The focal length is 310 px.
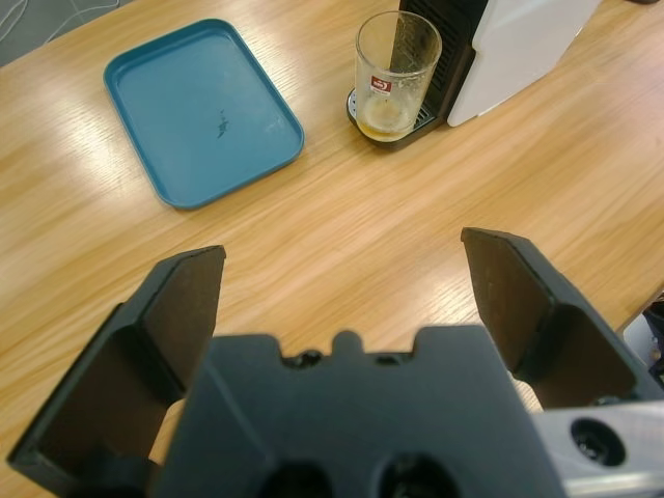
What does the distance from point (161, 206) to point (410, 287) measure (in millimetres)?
277

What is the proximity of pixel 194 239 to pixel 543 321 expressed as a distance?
320 millimetres

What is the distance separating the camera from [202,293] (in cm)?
10.1

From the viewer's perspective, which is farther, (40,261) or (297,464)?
(40,261)

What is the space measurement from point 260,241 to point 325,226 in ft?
0.227

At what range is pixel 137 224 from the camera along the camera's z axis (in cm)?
32.4

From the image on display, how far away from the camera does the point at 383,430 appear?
43 millimetres

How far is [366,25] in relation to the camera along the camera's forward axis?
0.865 feet

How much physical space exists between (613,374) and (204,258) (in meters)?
0.113

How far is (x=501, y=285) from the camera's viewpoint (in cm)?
9.4

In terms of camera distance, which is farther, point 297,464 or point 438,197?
point 438,197

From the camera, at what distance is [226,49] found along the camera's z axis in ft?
1.271

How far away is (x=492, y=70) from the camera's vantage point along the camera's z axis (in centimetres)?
29.4

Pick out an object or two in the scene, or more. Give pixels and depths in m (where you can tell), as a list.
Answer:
- clear glass cup (394, 76)
- teal tray (202, 109): 0.363 m
- white coffee machine (519, 47): 0.286 m
- table (342, 222): 0.330 m

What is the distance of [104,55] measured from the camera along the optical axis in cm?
38.5

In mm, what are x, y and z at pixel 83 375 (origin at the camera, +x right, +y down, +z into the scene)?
(-51, 21, 60)

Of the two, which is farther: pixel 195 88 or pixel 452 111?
pixel 195 88

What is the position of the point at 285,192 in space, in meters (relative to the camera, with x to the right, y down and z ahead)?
(-0.058, -0.084, 0.338)
